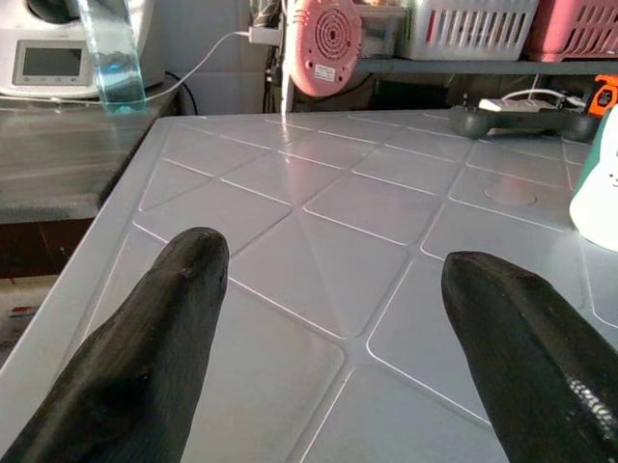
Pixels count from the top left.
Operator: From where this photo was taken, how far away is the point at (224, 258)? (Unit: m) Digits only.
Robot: 0.100
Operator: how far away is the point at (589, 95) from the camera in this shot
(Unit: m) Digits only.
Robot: 0.595
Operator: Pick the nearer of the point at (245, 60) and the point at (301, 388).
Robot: point at (301, 388)
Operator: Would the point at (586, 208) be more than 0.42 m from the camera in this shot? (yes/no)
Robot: no
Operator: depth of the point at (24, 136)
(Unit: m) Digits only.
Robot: 0.511
